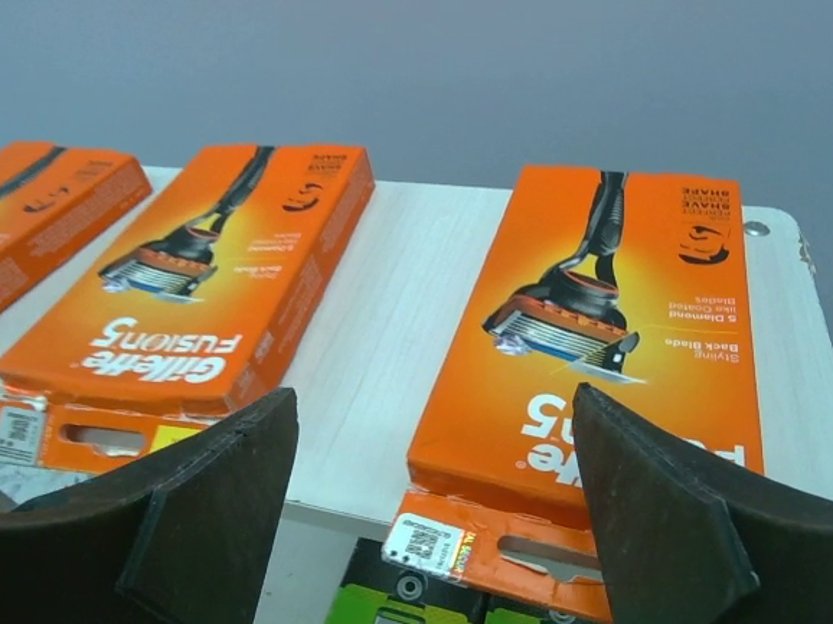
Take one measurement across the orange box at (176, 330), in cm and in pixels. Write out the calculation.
Actual size ≈ 20.4 cm
Opposite edges: (46, 465), (356, 147)
Size in pixels = sqrt((356 - 46)^2 + (465 - 147)^2) = 444 px
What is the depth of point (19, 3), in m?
0.390
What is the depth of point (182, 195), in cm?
29.2
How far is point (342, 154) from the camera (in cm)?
30.4
